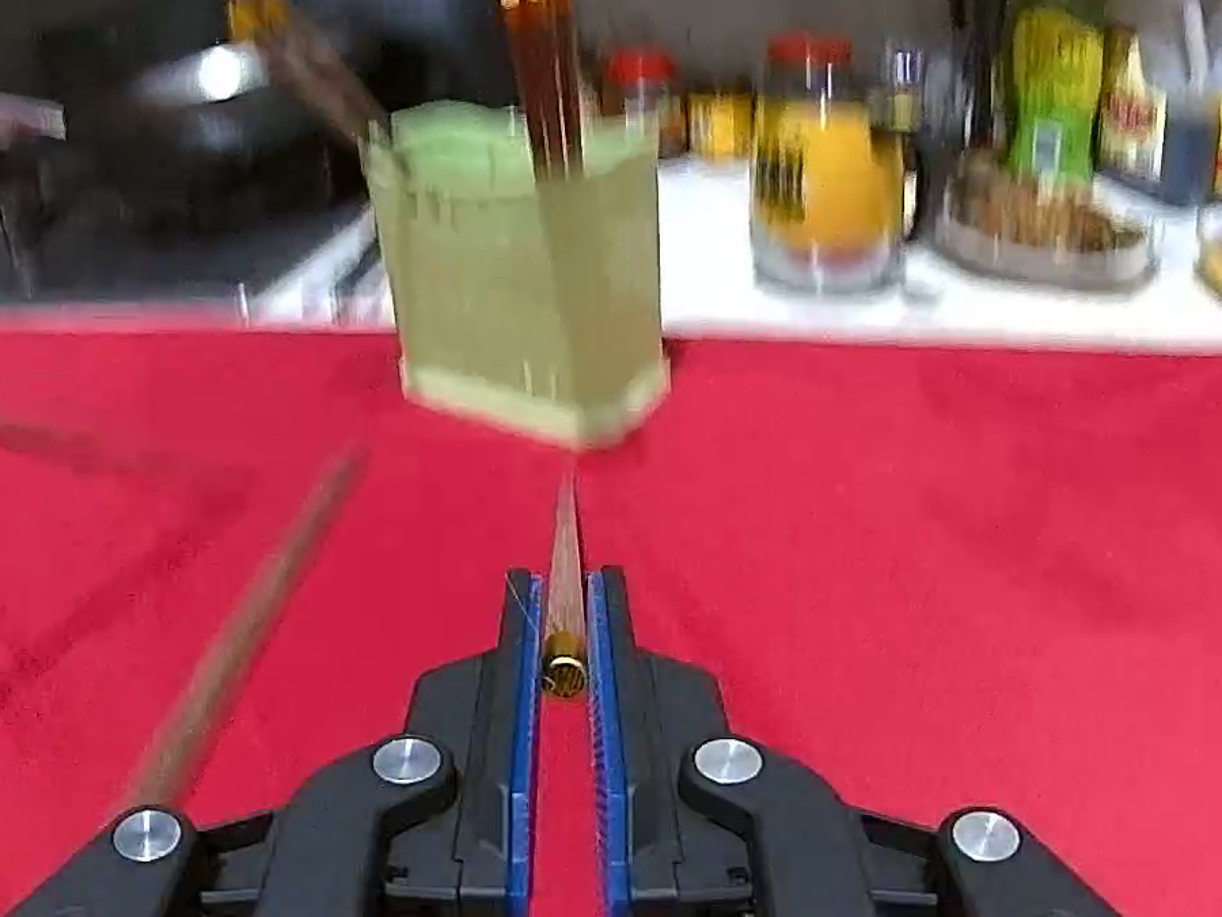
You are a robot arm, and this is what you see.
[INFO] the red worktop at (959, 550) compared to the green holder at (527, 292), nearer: The red worktop.
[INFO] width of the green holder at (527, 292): 13.8 centimetres.
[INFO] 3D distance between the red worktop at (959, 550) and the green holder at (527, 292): 22.0 centimetres.
